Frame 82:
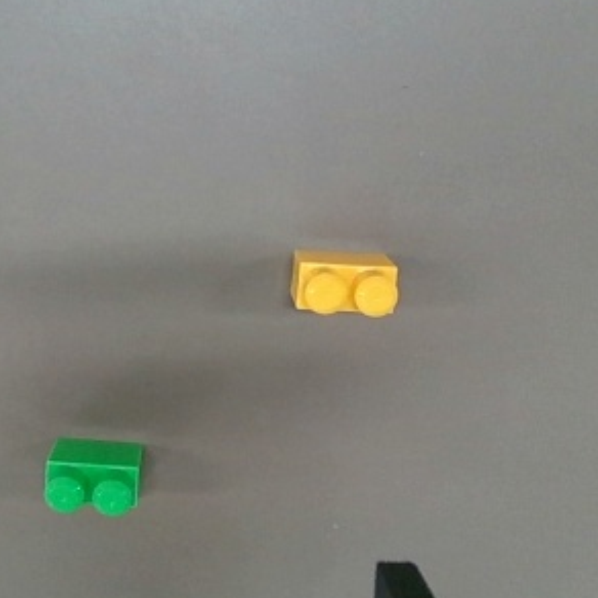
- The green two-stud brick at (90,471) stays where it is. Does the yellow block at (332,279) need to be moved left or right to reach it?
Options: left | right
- left
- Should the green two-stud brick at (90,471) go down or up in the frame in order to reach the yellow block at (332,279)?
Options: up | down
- up
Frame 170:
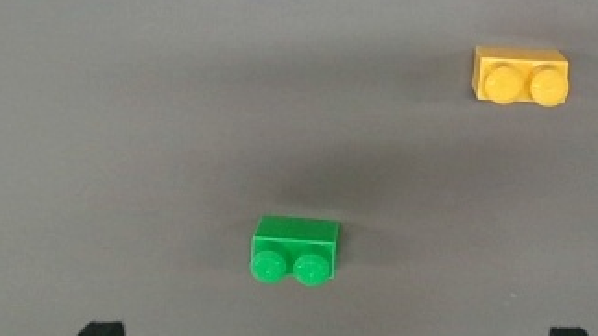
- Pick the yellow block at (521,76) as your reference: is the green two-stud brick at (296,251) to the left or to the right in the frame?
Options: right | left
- left
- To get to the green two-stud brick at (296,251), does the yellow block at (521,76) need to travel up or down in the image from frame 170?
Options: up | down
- down
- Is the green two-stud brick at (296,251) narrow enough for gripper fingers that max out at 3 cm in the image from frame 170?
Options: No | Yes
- No
